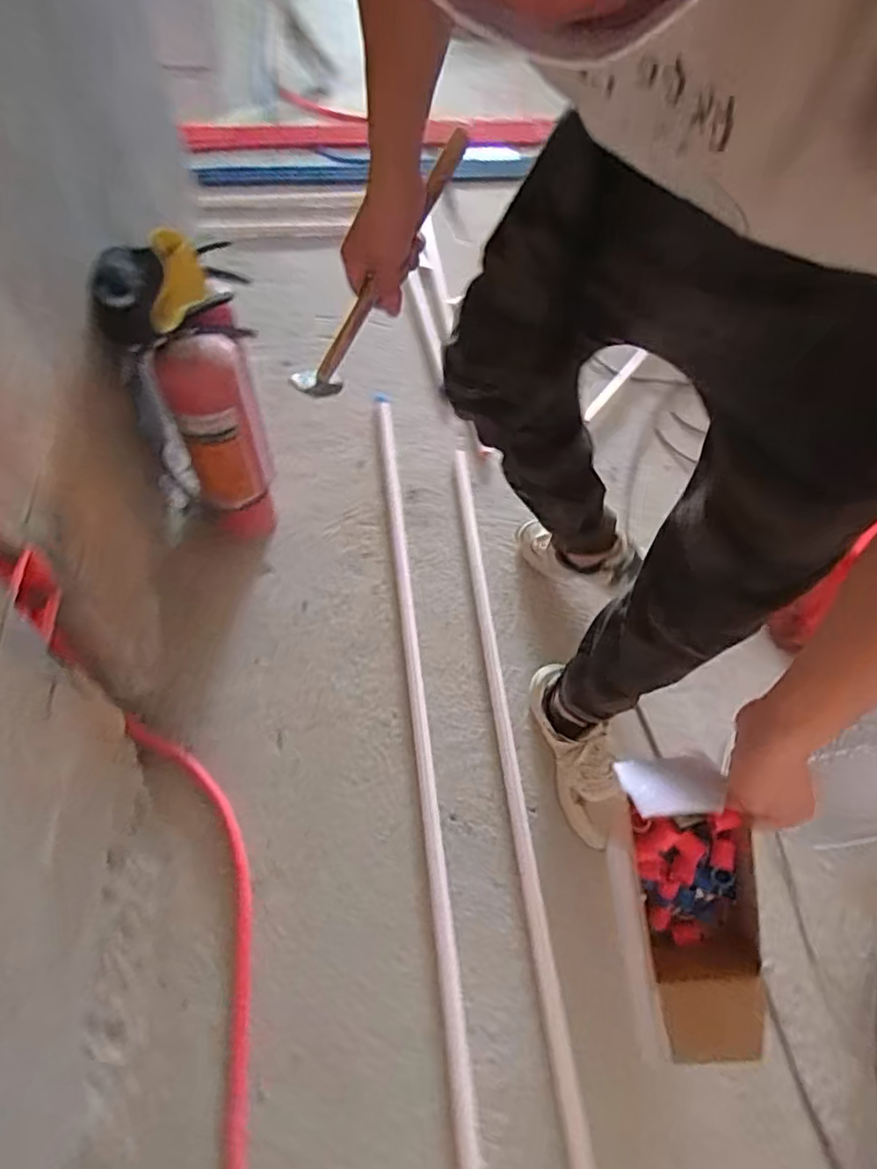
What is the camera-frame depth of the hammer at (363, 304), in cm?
65.9
